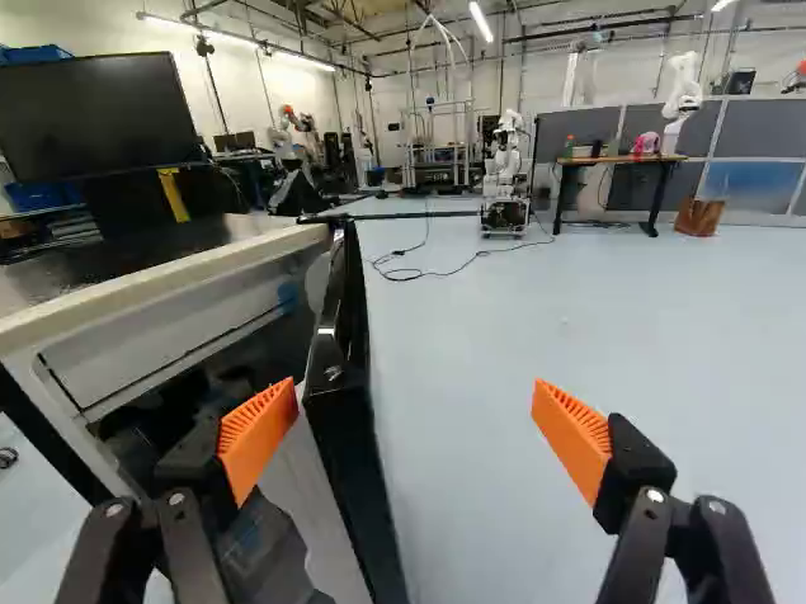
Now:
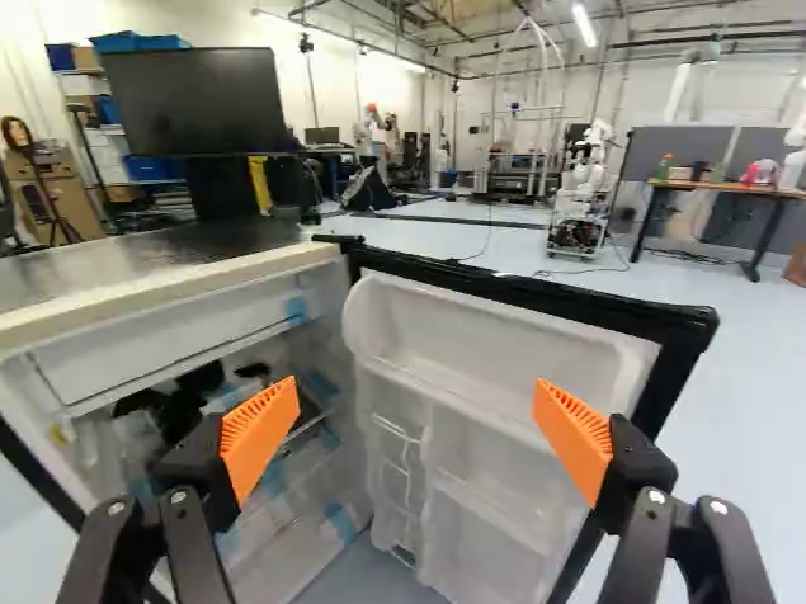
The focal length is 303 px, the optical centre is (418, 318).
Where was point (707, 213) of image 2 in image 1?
[609, 184]
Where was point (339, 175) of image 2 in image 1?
[261, 182]
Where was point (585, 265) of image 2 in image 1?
[517, 242]
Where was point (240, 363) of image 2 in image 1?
[221, 367]
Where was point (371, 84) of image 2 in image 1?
[281, 85]
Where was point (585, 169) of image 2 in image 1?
[504, 154]
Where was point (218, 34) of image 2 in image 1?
[102, 42]
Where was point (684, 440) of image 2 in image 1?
[624, 369]
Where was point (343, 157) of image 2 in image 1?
[262, 163]
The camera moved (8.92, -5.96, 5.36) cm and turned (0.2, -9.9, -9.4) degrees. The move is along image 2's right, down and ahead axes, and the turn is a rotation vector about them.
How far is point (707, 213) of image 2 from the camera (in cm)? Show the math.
Same point in image 1: (609, 184)
Lens distortion: small
Corrected for the turn = (609, 184) rotated by (-0.2, 9.9, 9.4) degrees = (715, 208)
Parallax in x = 715 - 707 = 8 px, too small to triangulate
Estimated depth ≈ 295.9 cm
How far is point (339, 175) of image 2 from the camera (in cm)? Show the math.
Same point in image 1: (261, 182)
Lens distortion: small
Corrected for the turn = (261, 182) rotated by (-0.2, 9.9, 9.4) degrees = (344, 174)
Parallax in x = 344 - 339 = 5 px, too small to triangulate
Estimated depth ≈ 621.5 cm
